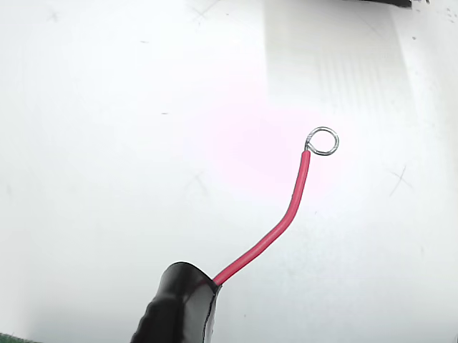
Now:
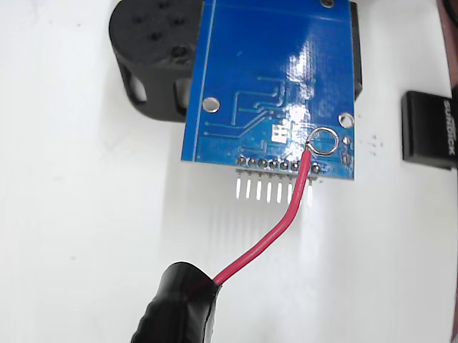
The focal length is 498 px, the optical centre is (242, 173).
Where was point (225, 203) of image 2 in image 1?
[330, 52]
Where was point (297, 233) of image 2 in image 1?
[404, 78]
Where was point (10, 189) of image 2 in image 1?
[85, 55]
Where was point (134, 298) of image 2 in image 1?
[243, 143]
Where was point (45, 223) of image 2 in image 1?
[129, 80]
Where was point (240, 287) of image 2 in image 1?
[360, 126]
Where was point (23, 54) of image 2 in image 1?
out of view
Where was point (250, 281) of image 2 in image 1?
[370, 121]
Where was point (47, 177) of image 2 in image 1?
[131, 40]
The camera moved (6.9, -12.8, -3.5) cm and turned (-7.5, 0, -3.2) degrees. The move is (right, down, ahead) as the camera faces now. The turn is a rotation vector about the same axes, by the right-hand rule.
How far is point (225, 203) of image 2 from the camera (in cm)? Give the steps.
Match in image 1: (330, 52)
Lens distortion: too large to triangulate
Depth ≈ 31.4 cm
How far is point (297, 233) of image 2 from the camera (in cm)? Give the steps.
Match in image 1: (404, 78)
Lens distortion: too large to triangulate
Depth ≈ 31.0 cm
